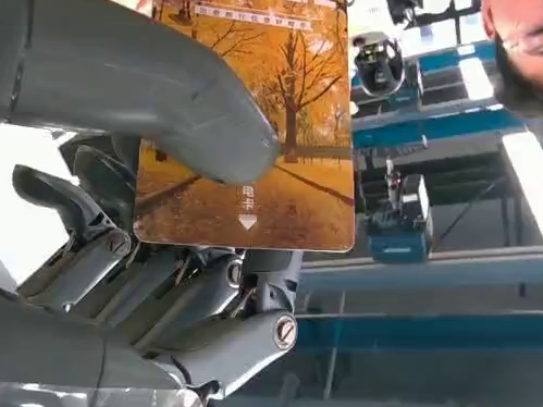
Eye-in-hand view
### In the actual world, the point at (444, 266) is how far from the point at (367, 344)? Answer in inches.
21.7 in

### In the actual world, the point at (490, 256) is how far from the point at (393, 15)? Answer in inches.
48.0 in

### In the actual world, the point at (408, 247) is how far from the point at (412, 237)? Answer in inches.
2.0 in

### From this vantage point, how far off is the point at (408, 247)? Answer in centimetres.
214.8 cm

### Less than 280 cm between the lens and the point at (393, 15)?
yes

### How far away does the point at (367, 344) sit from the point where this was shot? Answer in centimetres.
215.1 cm

